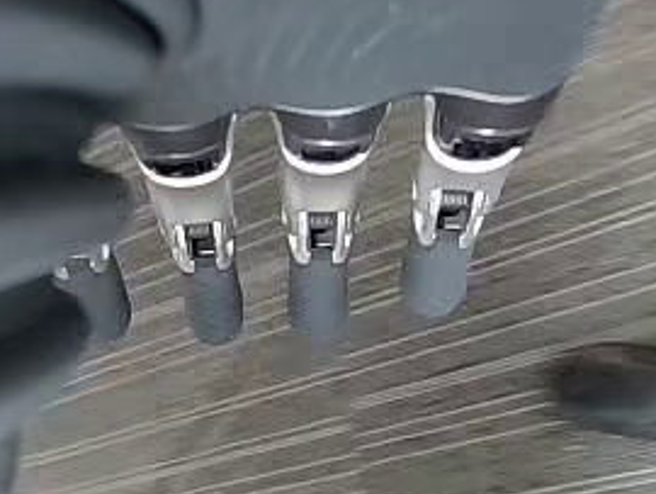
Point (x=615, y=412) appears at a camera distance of 52.1 centimeters.
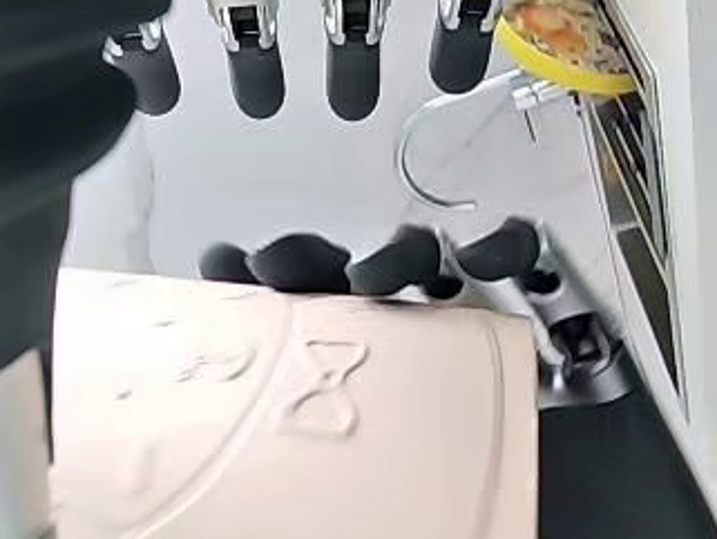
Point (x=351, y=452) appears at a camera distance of 15.0 centimeters.
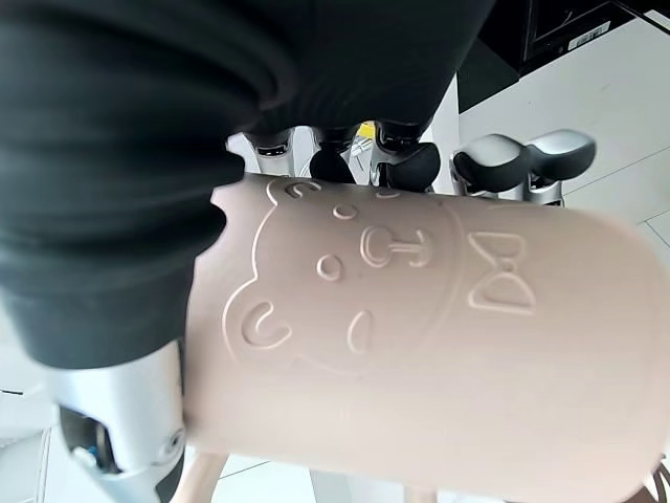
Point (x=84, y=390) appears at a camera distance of 6.8 centimeters.
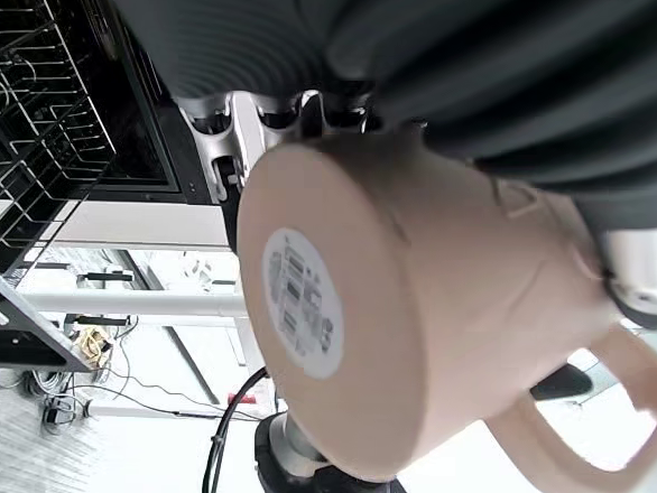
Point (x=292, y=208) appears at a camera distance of 9.1 centimeters.
